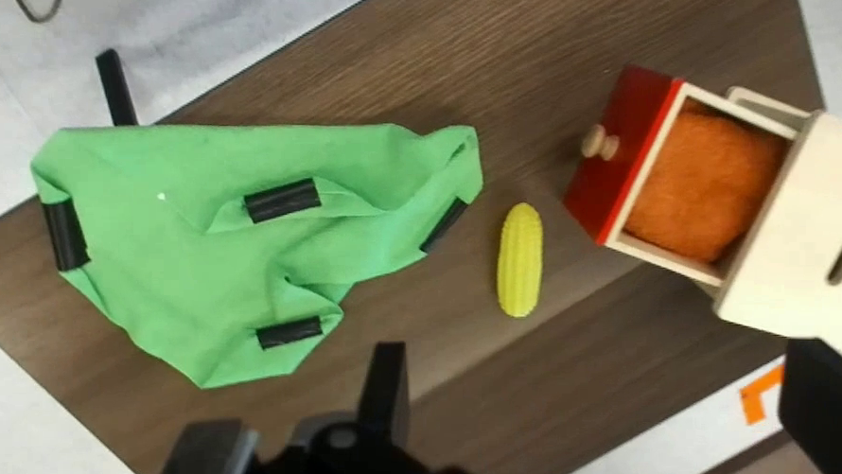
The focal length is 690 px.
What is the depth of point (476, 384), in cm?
58.4
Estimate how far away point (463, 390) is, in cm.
58.3
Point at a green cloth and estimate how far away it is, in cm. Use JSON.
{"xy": [198, 230], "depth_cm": 47.9}
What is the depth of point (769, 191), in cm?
41.7
